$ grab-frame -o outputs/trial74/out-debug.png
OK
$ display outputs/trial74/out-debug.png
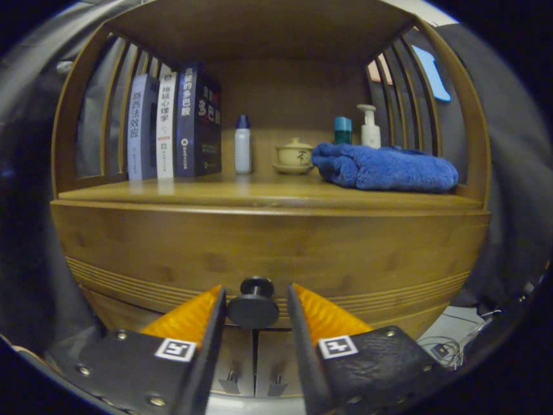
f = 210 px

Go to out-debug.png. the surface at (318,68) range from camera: 0.433 meters
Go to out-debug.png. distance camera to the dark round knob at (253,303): 0.119 meters
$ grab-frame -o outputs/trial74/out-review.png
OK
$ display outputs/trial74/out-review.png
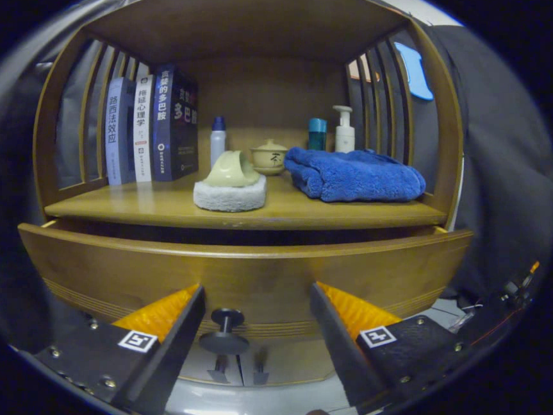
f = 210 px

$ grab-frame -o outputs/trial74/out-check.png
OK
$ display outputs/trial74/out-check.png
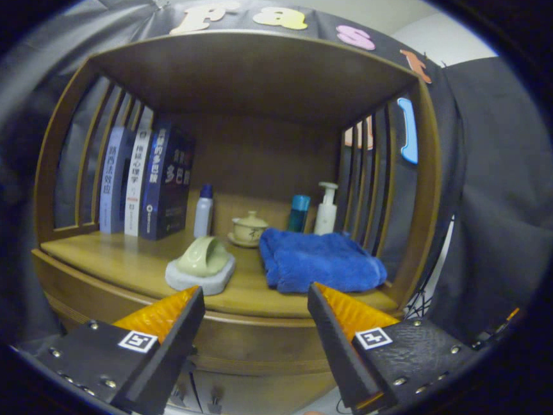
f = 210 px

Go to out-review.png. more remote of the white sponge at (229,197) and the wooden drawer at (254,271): The white sponge
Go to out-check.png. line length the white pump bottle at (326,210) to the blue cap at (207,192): 0.269 meters
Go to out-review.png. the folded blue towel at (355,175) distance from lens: 0.222 meters
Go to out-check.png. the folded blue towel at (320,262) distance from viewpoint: 0.256 meters
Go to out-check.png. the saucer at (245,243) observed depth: 0.427 meters
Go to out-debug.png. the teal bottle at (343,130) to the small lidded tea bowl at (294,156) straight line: 0.128 meters
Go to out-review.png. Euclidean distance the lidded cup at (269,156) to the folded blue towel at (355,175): 0.218 meters
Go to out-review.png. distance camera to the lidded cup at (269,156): 0.400 meters
